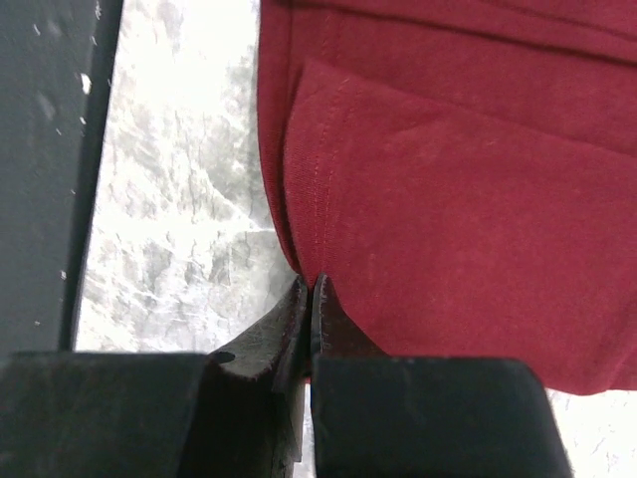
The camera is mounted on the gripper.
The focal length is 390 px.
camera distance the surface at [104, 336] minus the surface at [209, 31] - 3.3 cm
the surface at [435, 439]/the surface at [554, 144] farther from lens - The surface at [554, 144]
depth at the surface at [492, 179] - 16.1 cm
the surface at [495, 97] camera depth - 15.3 cm
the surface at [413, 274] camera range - 17.1 cm
